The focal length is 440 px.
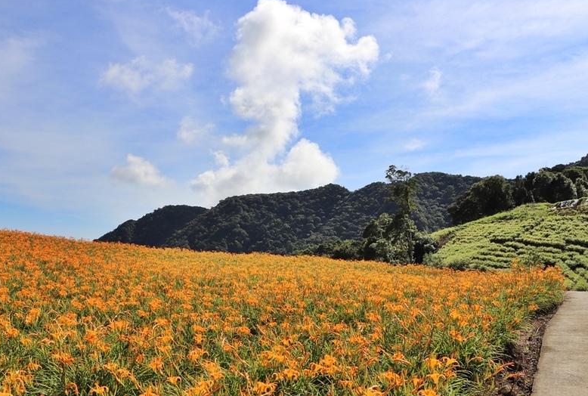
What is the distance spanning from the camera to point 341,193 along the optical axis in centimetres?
2656

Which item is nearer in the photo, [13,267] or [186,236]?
[13,267]

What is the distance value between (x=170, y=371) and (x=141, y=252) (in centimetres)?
942

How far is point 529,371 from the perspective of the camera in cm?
396

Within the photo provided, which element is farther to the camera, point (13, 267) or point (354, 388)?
point (13, 267)

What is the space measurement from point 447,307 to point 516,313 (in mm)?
853

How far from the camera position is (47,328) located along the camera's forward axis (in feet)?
15.1

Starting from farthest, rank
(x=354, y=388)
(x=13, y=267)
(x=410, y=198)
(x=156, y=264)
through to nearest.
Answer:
(x=410, y=198), (x=156, y=264), (x=13, y=267), (x=354, y=388)

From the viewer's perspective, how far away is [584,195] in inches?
1799

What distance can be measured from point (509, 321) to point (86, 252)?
31.6ft

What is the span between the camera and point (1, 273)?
685 cm

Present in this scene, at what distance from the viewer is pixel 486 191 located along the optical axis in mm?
45798

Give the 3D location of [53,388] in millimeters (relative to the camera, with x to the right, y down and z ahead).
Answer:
(-1785, 1421, 3289)

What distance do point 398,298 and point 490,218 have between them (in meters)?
28.8

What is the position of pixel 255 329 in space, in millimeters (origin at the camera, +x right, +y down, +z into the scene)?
(-450, 1534, 5093)

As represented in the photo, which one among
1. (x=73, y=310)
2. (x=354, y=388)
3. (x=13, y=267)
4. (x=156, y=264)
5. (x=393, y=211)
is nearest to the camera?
(x=354, y=388)

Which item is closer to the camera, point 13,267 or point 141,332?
point 141,332

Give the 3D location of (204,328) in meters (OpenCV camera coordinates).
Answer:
(-0.91, 1.33, 4.45)

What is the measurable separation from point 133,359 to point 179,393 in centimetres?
79

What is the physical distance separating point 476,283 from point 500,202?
139 feet

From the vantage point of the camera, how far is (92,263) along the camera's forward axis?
8807 mm

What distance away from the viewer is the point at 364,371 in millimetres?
3332

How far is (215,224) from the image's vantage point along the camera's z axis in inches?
832
